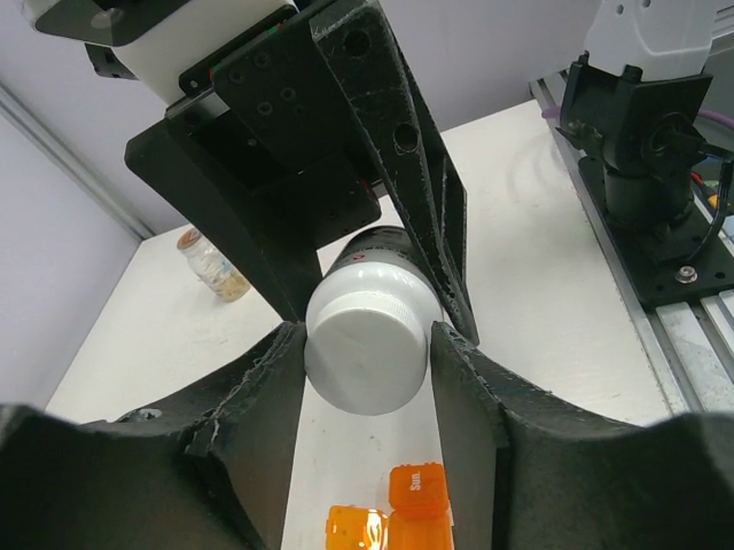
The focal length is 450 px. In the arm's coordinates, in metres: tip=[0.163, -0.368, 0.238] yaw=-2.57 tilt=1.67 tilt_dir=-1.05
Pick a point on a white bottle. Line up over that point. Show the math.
White bottle: at (373, 312)
Going straight down, the gripper lands at: (512, 531)
Gap right in the image ≈ 0.010 m, after correcting for the viewing angle (in raw pixels, the point is left of the landing spot)
Gap up in the image ≈ -0.007 m, after correcting for the viewing angle (in raw pixels, the point is above the landing spot)
Image right, in the arm's axes = (cos(yaw), sin(yaw)) = (cos(-2.57), sin(-2.57)) = (-0.841, -0.541)
Image up, in the arm's axes = (-sin(yaw), cos(yaw)) = (0.541, -0.841)
Move = gap right × image right + gap up × image up = 0.010 × (-0.841, -0.541) + (-0.007) × (0.541, -0.841) = (-0.012, 0.000) m
Target = tip + move = (0.163, -0.368) + (-0.012, 0.000) = (0.151, -0.368) m
Distance to move = √((-0.012)² + 0.000²) = 0.012 m
Lined up before the move (within 0.02 m)? 0.012 < 0.02, so yes
